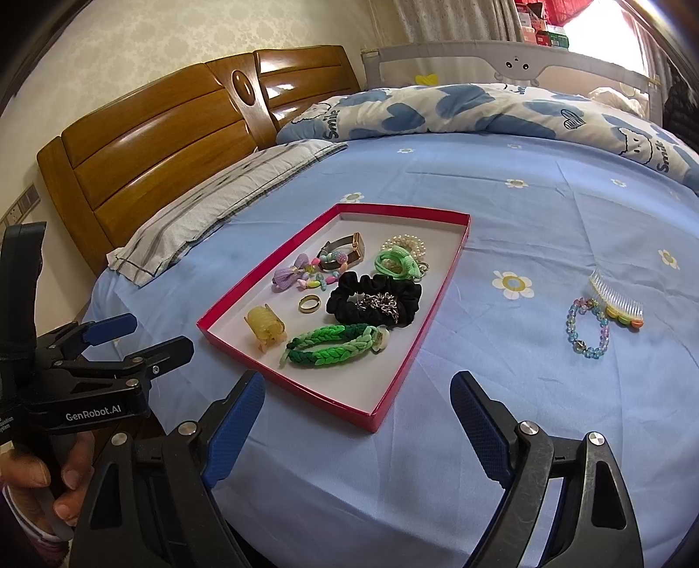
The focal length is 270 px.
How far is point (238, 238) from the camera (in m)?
0.463
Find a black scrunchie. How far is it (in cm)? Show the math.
Position in the image: (406, 292)
Opposite edges: (330, 296), (418, 304)
Size in pixels = sqrt((418 - 330)^2 + (304 - 296)^2) = 88 px
True size: about 8.4 cm
Distance = focal length * true size / size in pixels = 270 * 8.4 / 88 = 25.8 cm
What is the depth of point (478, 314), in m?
0.226
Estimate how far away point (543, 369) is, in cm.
16.9
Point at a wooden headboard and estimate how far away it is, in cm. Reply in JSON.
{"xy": [168, 140], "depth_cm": 65.4}
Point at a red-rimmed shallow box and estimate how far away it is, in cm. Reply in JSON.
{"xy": [358, 389], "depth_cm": 19.6}
